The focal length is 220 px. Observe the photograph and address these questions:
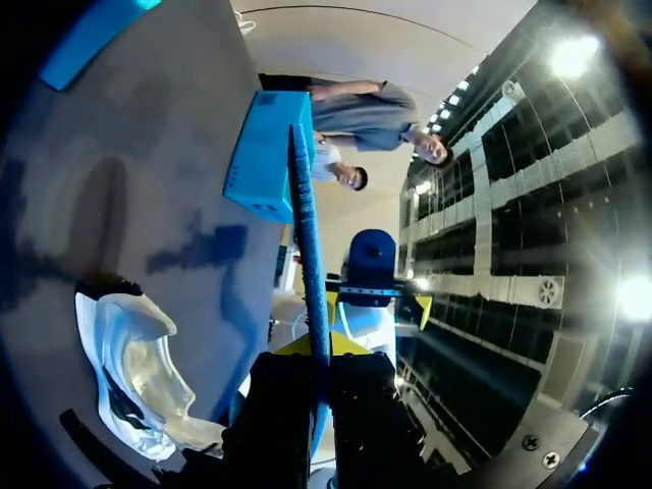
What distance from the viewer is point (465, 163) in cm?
412.3

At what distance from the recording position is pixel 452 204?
4.623 metres

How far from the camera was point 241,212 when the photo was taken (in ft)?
1.813

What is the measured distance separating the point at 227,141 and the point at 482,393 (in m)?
5.035

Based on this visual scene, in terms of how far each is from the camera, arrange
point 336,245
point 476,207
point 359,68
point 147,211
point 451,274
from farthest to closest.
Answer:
point 451,274
point 476,207
point 336,245
point 359,68
point 147,211

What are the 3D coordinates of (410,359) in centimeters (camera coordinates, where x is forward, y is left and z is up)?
(537.5, -251.4, -321.8)

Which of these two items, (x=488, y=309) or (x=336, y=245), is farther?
(x=488, y=309)

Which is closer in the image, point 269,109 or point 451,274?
point 269,109

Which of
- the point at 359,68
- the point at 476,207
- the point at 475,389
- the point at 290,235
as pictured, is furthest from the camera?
the point at 476,207

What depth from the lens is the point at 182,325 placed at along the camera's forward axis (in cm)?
32.5

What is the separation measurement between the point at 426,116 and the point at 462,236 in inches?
139.55

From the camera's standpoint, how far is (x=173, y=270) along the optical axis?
0.294 meters

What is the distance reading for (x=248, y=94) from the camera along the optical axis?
0.399 m

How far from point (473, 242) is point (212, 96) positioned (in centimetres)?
499.4

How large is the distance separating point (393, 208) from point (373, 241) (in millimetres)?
2652

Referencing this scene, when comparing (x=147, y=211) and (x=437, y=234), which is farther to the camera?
(x=437, y=234)

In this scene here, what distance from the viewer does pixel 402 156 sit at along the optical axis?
2318mm

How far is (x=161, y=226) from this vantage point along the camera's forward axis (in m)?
0.251

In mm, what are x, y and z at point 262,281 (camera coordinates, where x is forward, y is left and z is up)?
(876, 261, -137)

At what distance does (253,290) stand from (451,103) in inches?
223.27

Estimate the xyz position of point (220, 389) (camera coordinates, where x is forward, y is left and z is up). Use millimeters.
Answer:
(483, 306, -414)

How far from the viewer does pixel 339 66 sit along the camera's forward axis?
125.7 cm

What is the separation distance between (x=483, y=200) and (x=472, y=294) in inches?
79.94
